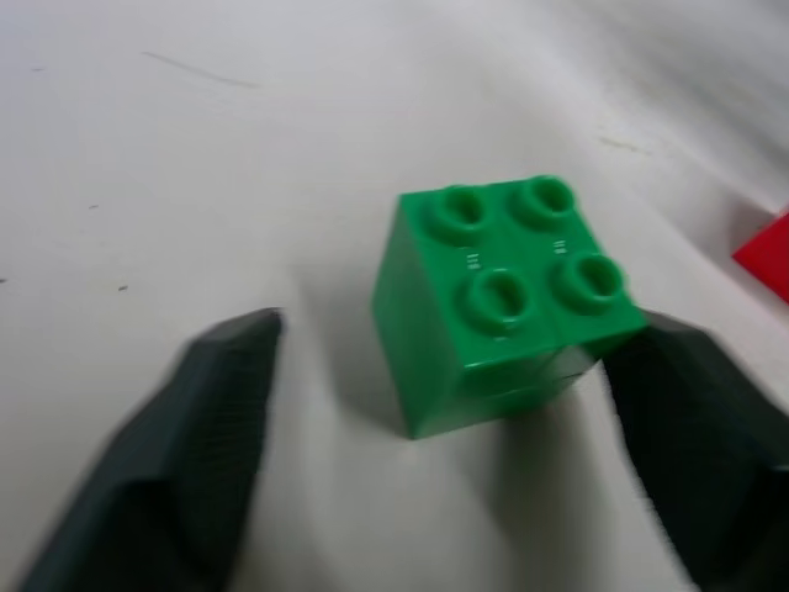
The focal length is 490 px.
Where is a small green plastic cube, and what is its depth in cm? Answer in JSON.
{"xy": [499, 301], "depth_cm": 7.2}
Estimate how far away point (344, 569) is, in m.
0.080
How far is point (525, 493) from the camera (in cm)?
9.1
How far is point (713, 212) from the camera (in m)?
0.146
